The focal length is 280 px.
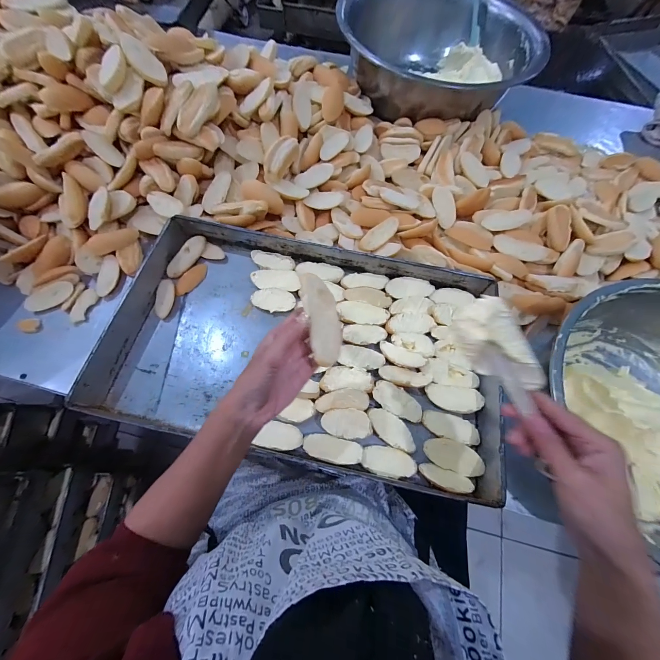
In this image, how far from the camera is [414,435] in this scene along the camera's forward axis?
454 millimetres

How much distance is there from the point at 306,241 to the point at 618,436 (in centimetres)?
58.1

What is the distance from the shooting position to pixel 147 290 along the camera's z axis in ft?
1.680

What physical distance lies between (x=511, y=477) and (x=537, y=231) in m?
0.470

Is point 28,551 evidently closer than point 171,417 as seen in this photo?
No

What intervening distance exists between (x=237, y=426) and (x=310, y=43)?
151.1 centimetres

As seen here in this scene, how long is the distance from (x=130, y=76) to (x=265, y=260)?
14.63 inches

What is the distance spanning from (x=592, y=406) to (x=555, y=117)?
74.8 centimetres

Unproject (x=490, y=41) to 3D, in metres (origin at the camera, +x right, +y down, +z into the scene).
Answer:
(0.419, -0.753, 0.743)

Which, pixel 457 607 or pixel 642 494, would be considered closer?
pixel 457 607

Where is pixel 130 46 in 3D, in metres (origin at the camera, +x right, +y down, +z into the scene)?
(-0.335, -0.476, 0.478)

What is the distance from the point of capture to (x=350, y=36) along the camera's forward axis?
0.615 metres

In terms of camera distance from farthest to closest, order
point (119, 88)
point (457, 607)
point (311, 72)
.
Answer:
1. point (311, 72)
2. point (119, 88)
3. point (457, 607)

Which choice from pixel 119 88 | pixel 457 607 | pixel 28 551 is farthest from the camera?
pixel 28 551

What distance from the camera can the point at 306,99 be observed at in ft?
2.003

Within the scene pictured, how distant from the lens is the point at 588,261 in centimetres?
55.7

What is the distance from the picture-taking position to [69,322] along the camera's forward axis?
519mm

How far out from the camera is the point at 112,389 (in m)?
0.475

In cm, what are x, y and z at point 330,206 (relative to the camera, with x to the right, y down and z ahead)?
(0.1, -25.8, 59.4)

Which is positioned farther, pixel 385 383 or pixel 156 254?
pixel 156 254

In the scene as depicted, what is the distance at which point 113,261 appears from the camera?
0.546 metres

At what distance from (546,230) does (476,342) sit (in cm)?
48.2

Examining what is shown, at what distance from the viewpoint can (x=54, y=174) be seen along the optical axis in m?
0.537
